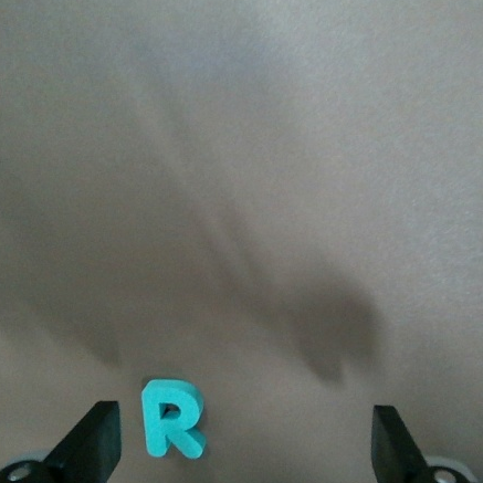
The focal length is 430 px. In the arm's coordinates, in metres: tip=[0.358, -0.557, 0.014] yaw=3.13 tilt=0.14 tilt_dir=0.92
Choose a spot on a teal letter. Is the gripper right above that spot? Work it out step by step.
Teal letter: pixel (168, 426)
Going straight down, the gripper lands at: (254, 400)
Gap right in the picture ≈ -0.036 m
Gap up in the picture ≈ -0.009 m
Picture right, in the arm's axes = (cos(yaw), sin(yaw)) = (cos(3.13), sin(3.13)) = (-1.000, 0.012)
Picture up, in the arm's axes = (-sin(yaw), cos(yaw)) = (-0.012, -1.000)
Move = gap right × picture right + gap up × picture up = -0.036 × (-1.000, 0.012) + (-0.009) × (-0.012, -1.000) = (0.036, 0.009) m
Target = tip + move = (0.358, -0.557) + (0.036, 0.009) = (0.394, -0.548) m
Length of the move = √(0.036² + 0.009²) = 0.037 m
Lined up (within 0.02 m)? 0.037 ≥ 0.02, so no
